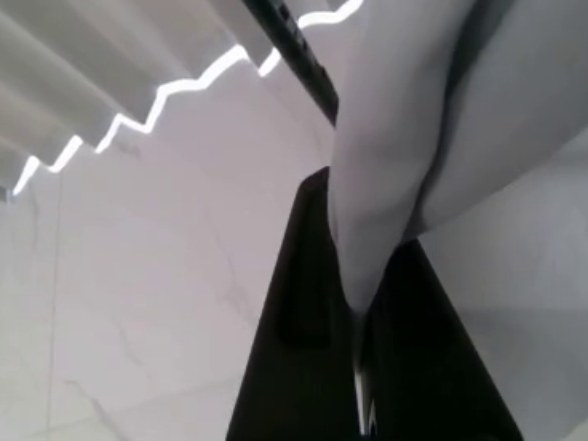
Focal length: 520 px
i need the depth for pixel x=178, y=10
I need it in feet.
4.1 ft

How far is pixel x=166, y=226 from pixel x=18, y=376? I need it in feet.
1.8 ft

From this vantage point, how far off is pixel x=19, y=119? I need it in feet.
4.7 ft

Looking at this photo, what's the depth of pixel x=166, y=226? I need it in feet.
4.4 ft

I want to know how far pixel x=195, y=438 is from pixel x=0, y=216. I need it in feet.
3.4 ft

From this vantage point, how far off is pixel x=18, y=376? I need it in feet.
4.5 ft

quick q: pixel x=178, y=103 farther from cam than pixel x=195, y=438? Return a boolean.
true

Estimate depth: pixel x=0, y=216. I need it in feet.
5.4 ft

